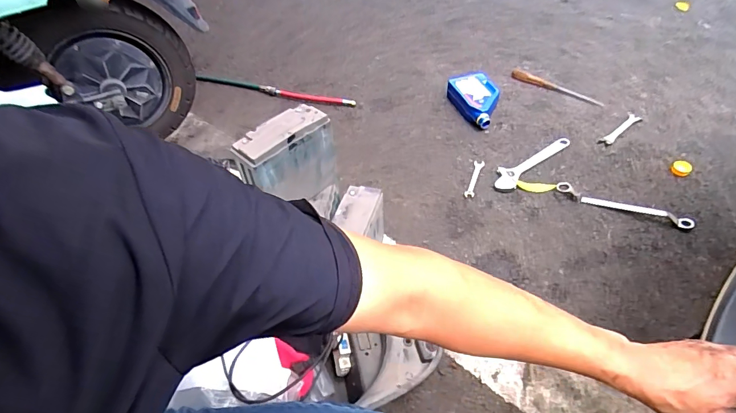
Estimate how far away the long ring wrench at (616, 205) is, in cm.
100.7
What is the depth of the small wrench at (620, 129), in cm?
120.4
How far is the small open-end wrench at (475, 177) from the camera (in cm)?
110.6
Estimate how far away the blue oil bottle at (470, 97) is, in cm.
129.4
